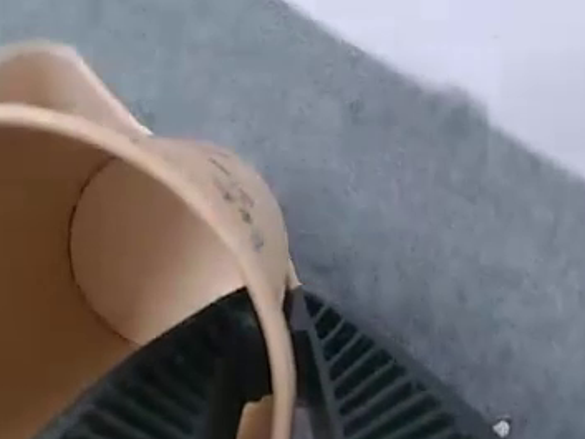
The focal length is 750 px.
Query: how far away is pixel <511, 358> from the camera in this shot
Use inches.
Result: 14.9 inches.
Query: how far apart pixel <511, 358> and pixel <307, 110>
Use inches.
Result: 6.6 inches.
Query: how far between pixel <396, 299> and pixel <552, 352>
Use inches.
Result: 3.2 inches.
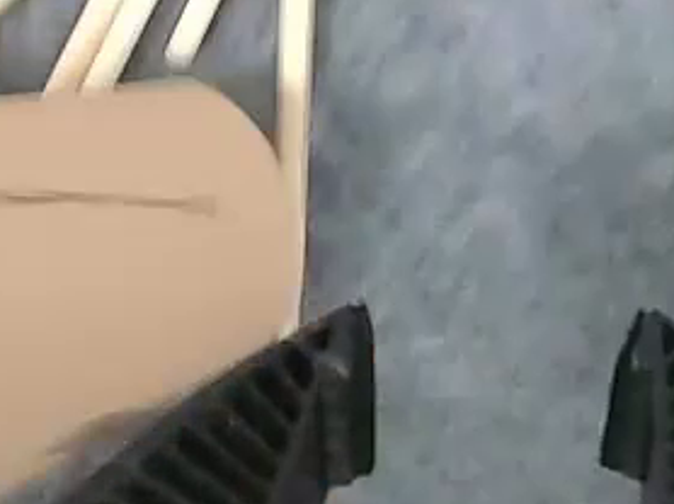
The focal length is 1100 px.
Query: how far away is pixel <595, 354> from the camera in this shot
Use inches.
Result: 9.6 inches.
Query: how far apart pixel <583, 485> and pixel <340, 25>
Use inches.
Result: 4.5 inches.
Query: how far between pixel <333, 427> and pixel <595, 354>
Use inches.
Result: 5.3 inches.
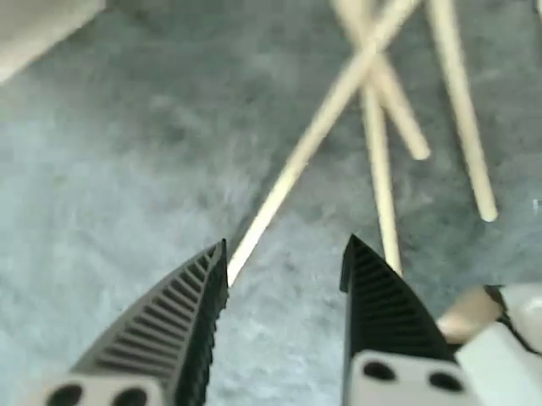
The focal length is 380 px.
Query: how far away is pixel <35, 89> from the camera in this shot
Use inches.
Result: 4.9 inches.
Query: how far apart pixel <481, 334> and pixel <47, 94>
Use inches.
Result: 7.6 inches.
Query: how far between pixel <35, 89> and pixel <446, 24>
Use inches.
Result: 5.2 inches.
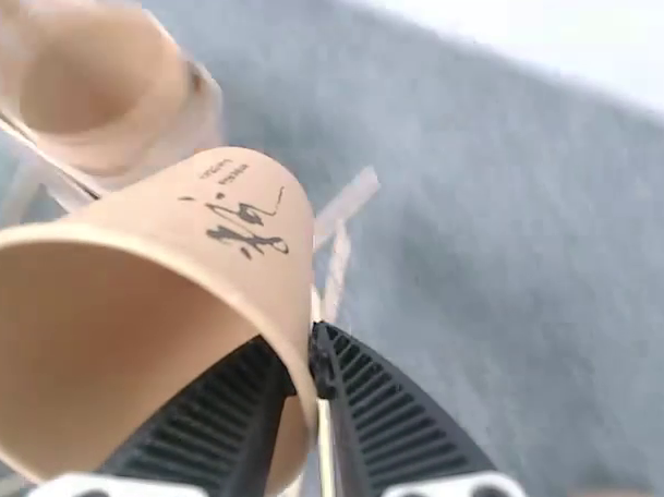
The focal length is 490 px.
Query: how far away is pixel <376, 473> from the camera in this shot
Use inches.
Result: 3.3 inches.
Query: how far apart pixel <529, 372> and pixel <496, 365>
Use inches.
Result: 0.9 inches.
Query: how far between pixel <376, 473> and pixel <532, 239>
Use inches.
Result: 13.7 inches.
